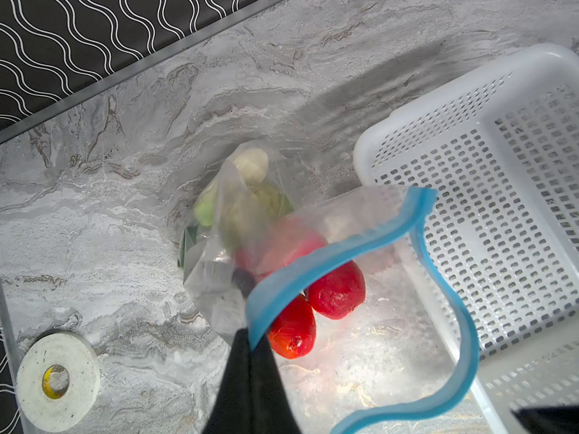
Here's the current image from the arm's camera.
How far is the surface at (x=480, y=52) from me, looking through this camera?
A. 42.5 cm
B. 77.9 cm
A
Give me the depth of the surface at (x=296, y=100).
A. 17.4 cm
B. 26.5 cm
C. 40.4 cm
C
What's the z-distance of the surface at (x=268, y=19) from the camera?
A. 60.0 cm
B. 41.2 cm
B
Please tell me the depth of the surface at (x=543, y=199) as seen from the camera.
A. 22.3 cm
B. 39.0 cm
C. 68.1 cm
B
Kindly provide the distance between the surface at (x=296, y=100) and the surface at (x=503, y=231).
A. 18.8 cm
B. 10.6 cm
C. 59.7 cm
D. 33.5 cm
D
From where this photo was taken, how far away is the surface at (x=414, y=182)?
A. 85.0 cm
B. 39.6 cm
B
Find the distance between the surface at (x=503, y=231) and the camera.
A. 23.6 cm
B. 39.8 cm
B
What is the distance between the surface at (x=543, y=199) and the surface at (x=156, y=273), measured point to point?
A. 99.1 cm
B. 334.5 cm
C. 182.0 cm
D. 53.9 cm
D
